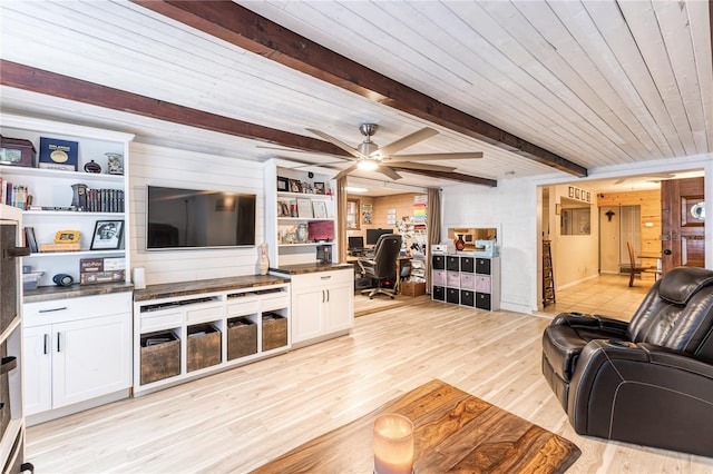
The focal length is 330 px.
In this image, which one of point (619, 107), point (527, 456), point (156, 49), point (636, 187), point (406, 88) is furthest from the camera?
point (636, 187)

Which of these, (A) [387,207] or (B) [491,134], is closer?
(B) [491,134]

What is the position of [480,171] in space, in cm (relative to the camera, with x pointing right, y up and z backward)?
(193, 101, -509)

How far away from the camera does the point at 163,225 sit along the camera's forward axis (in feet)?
10.6

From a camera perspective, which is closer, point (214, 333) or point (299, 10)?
point (299, 10)

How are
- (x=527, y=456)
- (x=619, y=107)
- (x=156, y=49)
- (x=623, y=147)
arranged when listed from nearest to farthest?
(x=527, y=456) < (x=156, y=49) < (x=619, y=107) < (x=623, y=147)

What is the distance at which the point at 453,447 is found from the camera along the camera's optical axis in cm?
128

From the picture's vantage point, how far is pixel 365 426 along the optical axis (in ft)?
4.65

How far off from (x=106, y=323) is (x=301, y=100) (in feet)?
7.50

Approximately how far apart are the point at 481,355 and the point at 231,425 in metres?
2.57

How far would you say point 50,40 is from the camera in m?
1.67

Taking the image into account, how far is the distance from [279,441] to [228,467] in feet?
1.10

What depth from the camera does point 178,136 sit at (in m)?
3.11

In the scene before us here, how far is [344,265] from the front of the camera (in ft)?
13.9

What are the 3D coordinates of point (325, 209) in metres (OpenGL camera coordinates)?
(-0.42, 0.37, -4.47)

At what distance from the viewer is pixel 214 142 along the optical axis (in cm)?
333

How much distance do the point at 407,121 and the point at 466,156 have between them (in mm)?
577

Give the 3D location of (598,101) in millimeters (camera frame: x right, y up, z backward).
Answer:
(1804, 1008, -2438)

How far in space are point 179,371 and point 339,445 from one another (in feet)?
7.24

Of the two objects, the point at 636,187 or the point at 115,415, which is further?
the point at 636,187

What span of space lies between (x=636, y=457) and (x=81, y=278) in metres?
4.16

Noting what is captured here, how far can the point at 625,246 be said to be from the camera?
9.30 metres

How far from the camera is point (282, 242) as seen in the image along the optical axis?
4.18 meters
